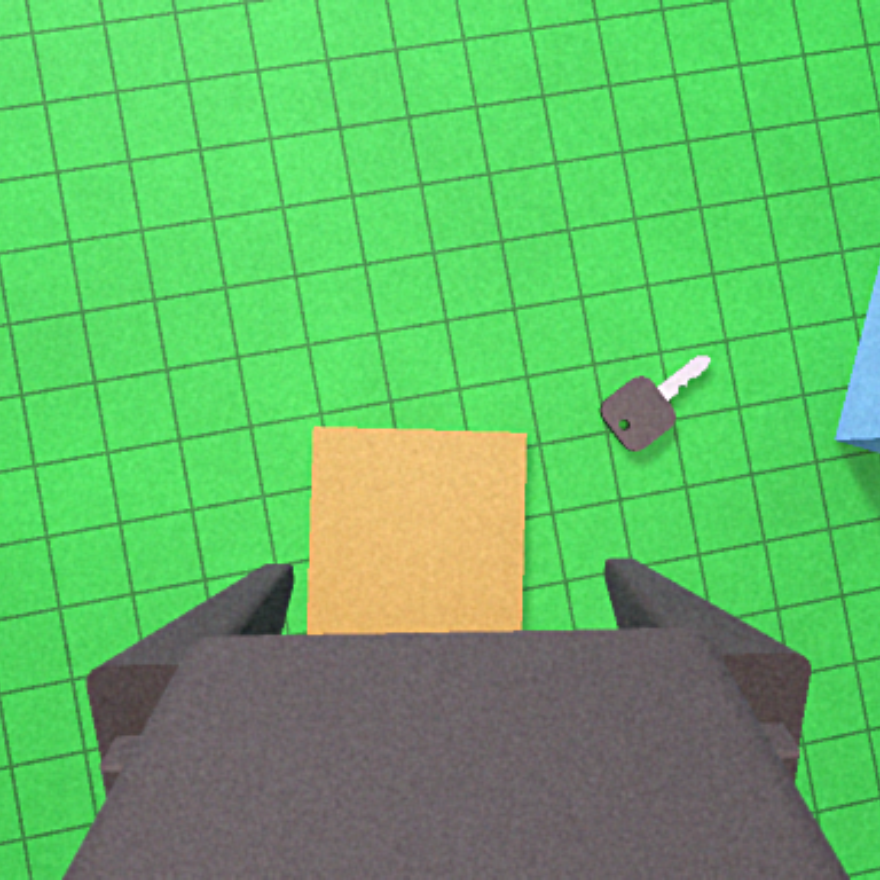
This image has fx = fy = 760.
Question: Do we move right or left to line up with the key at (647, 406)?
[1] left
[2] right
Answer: 2

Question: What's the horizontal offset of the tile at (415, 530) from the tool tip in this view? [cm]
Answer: left by 1.1 cm

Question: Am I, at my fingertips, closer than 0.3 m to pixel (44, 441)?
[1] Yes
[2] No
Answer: 1

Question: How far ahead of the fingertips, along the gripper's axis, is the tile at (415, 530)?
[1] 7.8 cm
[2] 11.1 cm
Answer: 2

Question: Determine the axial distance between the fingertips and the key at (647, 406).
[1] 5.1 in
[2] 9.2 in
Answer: 1

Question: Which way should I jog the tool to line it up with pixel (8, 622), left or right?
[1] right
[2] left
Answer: 2

